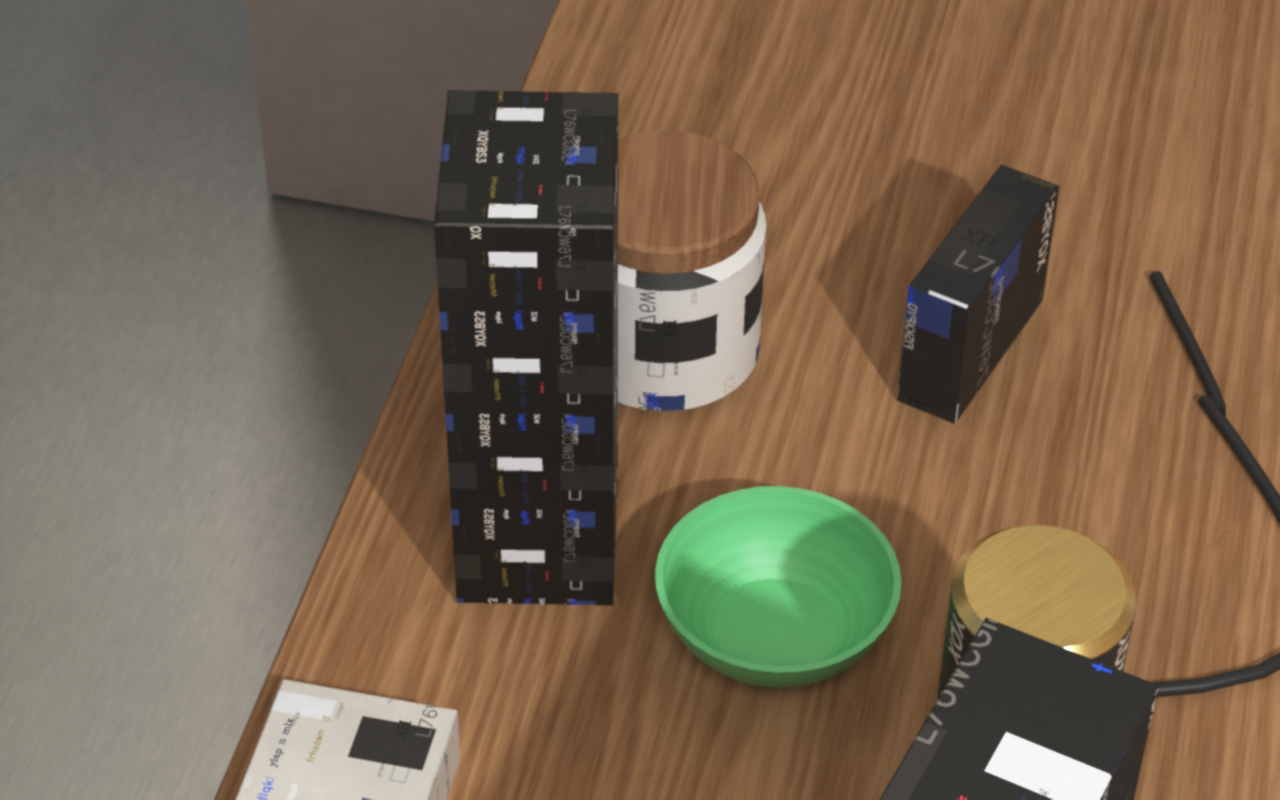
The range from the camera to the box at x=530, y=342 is 107.3 cm.
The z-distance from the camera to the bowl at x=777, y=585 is 118.5 cm.
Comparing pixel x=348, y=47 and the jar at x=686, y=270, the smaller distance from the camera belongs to the jar at x=686, y=270.
